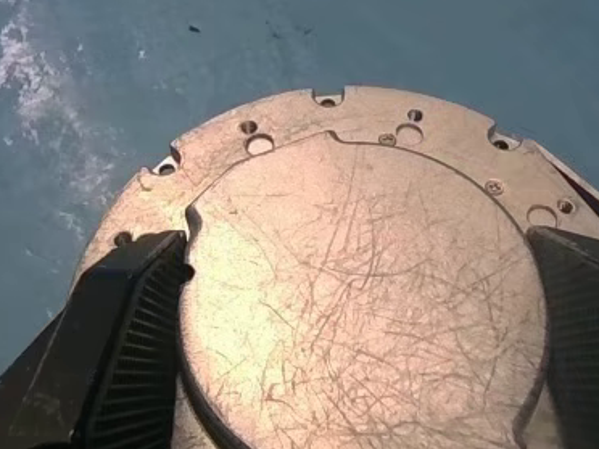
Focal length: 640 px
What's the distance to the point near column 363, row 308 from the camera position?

9.5 cm.

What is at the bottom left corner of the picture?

It is a black gripper finger with a ribbed inner side.

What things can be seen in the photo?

A scratched round metal disc inside a metal ring with holes, two black ribbed gripper fingers, and a worn blue surface.

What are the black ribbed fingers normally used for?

Gripping and holding objects

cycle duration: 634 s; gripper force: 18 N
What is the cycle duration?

634 s

